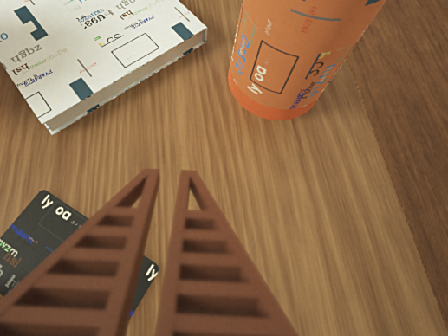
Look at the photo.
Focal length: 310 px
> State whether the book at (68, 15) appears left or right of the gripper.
Left.
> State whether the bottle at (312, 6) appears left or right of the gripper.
Right.
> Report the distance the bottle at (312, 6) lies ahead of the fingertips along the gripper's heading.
7.3 centimetres.
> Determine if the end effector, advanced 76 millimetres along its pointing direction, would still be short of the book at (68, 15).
Yes.
